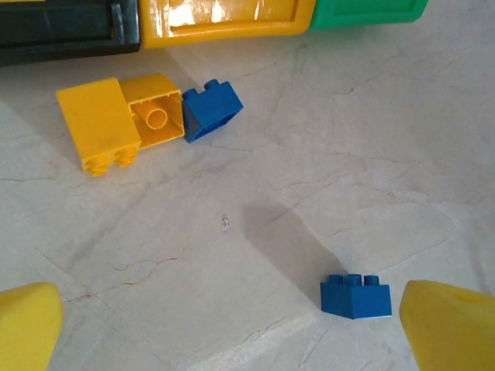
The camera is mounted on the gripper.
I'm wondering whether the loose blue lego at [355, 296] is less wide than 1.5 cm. No
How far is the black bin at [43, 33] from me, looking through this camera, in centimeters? 16.8 cm
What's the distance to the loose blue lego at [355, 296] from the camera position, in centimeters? 20.6 cm
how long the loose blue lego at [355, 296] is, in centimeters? 4.3 cm
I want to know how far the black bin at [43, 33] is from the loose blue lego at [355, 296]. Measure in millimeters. 227 mm
